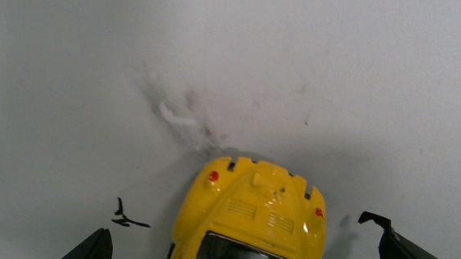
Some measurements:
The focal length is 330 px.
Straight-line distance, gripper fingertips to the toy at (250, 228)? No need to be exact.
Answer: 15 millimetres
